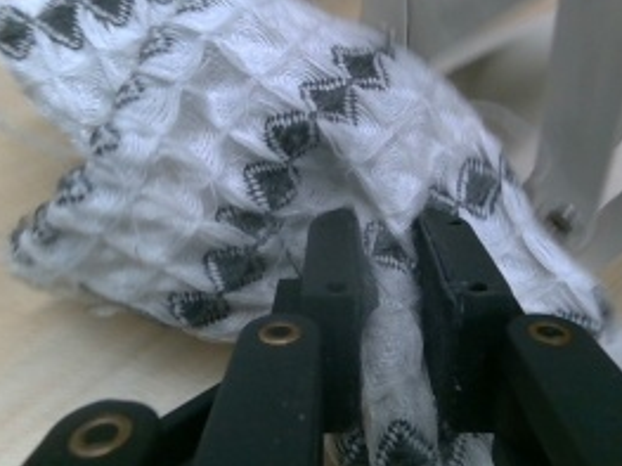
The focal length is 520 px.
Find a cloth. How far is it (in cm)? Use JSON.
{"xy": [249, 117], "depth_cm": 8.6}
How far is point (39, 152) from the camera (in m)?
0.136
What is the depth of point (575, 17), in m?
0.080
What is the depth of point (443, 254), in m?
0.082
